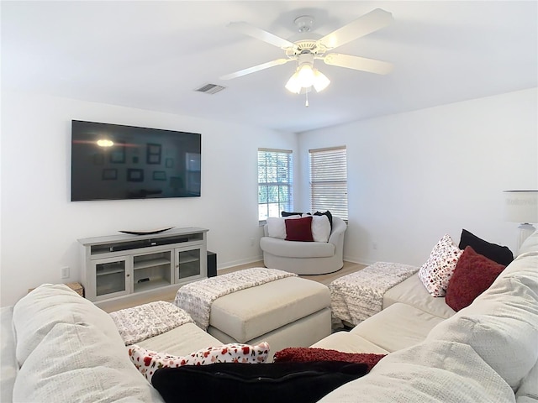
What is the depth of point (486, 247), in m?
2.10
